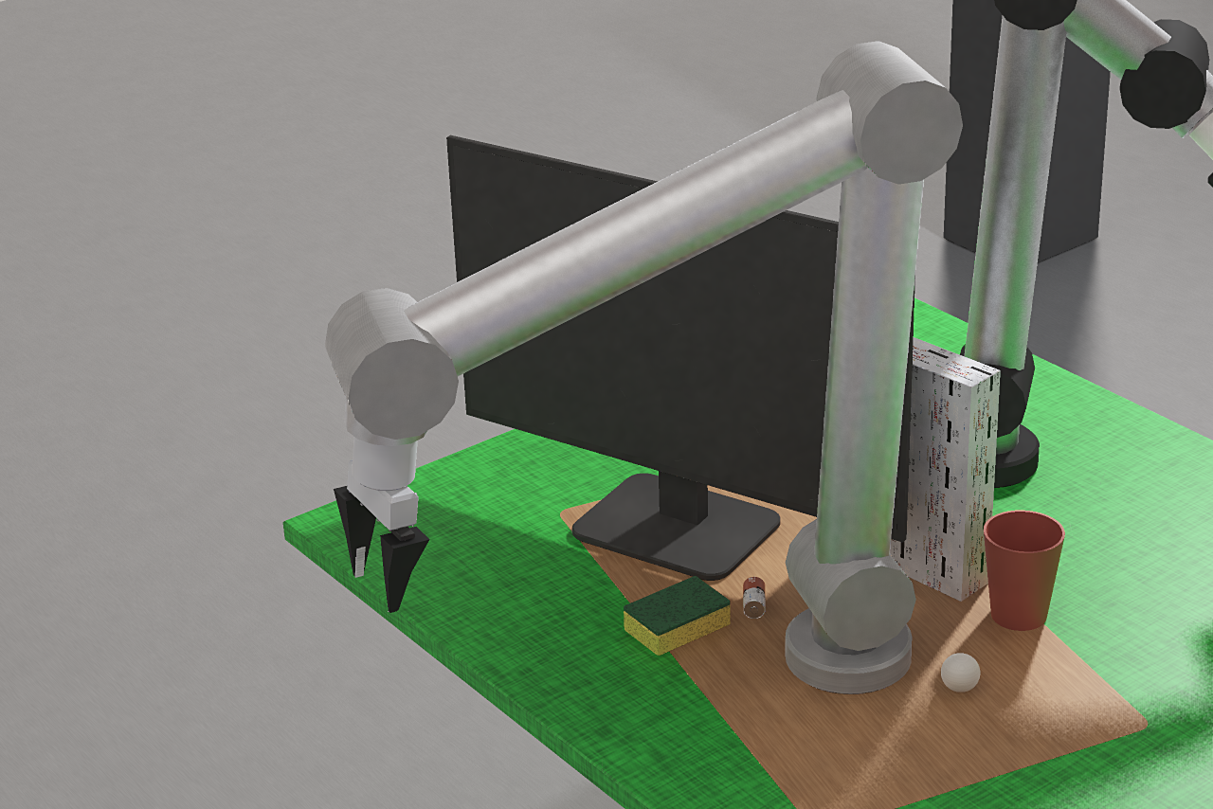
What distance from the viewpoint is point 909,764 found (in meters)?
2.487

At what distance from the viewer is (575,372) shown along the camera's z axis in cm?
288.3

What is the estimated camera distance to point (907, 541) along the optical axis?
9.105ft

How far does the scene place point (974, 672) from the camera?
257.3 cm

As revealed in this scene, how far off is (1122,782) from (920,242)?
2770mm

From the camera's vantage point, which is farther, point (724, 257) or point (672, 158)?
point (672, 158)

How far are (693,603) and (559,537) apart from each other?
0.261m

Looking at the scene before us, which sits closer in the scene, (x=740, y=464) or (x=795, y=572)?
(x=795, y=572)

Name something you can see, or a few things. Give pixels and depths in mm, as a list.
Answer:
- battery (753, 598): 2723 mm
- ball (960, 673): 2569 mm

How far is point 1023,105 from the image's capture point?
2.738 metres

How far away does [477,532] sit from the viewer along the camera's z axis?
2.917m

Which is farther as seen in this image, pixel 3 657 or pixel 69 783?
pixel 3 657

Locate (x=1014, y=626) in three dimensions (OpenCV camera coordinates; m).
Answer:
(0.465, 0.254, 2.691)

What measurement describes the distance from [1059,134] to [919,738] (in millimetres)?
2603

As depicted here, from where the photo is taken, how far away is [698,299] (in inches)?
107.40

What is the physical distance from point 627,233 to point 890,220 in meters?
0.274

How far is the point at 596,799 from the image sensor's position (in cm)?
348.5

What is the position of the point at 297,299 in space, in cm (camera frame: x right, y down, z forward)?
(-65.2, -22.1, 497.3)
